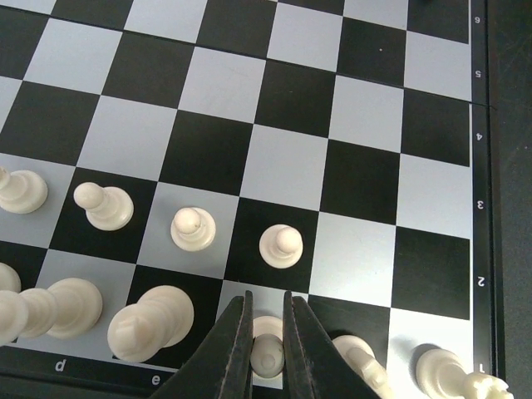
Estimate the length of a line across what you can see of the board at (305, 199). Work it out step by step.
True size ~ 17.6 cm
Opposite edges: (47, 199), (490, 199)
Apparent size = 490 - 47 = 443 px
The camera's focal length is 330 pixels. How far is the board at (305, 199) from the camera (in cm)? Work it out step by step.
Depth = focal length * true size / apparent size = 330 * 17.6 / 443 = 13.1 cm
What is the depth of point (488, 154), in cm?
14.1
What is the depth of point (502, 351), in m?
0.122
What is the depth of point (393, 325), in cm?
11.9
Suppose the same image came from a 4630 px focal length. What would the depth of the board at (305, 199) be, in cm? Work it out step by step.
Depth = focal length * true size / apparent size = 4630 * 17.6 / 443 = 183.9 cm
